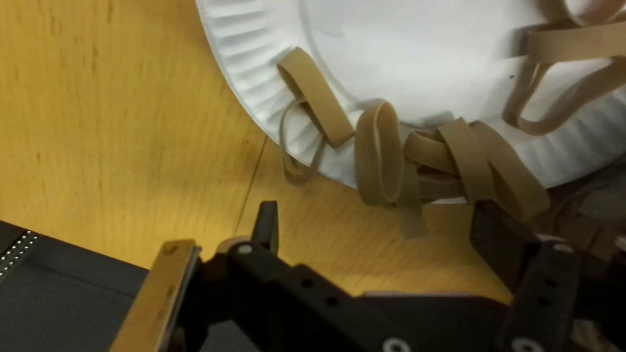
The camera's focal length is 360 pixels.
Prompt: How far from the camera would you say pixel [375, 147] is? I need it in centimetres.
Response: Pixel [375, 147] sits about 16.9 cm away.

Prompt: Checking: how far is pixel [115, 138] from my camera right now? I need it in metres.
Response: 0.241 m.

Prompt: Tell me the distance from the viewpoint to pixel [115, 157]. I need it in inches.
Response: 9.9 in or so.

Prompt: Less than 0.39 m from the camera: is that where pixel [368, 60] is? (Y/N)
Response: Y

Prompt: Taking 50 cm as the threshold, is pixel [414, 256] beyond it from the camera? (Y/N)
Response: N

